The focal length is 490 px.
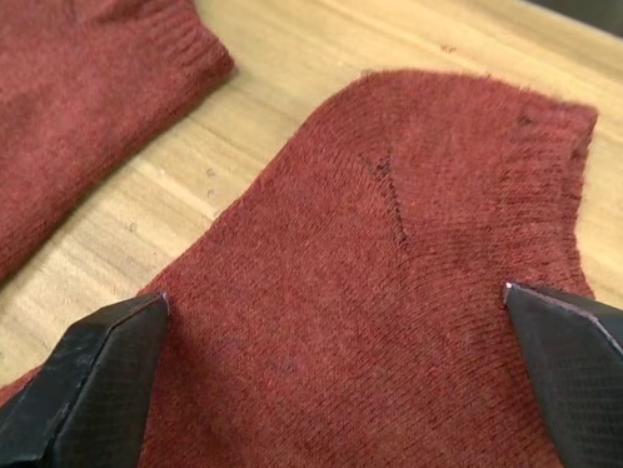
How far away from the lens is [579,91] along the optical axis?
0.396 feet

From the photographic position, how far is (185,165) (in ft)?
0.408

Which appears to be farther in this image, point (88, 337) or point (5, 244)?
point (5, 244)

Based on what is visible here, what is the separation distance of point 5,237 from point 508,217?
0.119 m

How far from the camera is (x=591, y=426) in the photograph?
0.073 meters

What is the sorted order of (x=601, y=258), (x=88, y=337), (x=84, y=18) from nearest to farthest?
1. (x=88, y=337)
2. (x=601, y=258)
3. (x=84, y=18)

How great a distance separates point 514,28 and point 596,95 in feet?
0.093

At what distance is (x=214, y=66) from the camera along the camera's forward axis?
134 millimetres

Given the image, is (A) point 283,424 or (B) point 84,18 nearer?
(A) point 283,424

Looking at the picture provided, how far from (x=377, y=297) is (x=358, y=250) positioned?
0.037ft

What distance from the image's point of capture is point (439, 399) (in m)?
0.097

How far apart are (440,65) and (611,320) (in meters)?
0.079

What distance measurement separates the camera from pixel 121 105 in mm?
132

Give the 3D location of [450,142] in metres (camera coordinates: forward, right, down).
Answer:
(0.117, 0.033, -0.022)

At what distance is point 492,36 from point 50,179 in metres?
0.121

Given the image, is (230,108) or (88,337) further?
(230,108)

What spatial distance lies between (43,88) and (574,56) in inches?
5.63

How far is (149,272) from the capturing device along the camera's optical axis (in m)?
0.112

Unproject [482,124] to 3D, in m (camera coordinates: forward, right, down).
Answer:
(0.118, 0.041, -0.026)

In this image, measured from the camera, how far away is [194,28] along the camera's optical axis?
5.47 inches

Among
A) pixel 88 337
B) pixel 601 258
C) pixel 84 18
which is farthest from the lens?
pixel 84 18

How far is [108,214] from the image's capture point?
0.120 meters

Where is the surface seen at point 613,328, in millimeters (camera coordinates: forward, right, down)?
(72, 44, 14)
